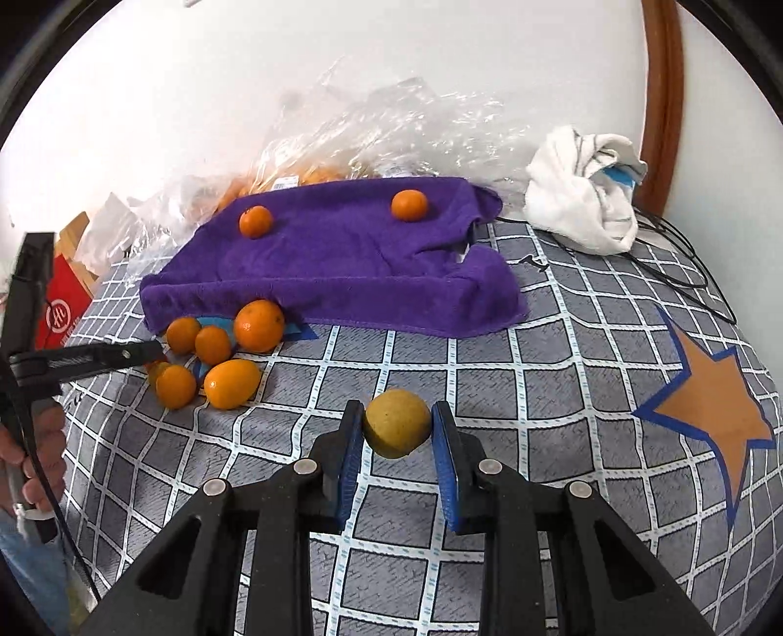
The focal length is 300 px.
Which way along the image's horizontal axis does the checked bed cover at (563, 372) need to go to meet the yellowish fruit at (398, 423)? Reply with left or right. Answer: Left.
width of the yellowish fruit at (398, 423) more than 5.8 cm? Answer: No.
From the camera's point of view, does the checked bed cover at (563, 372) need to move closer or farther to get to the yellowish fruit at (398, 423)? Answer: Closer.
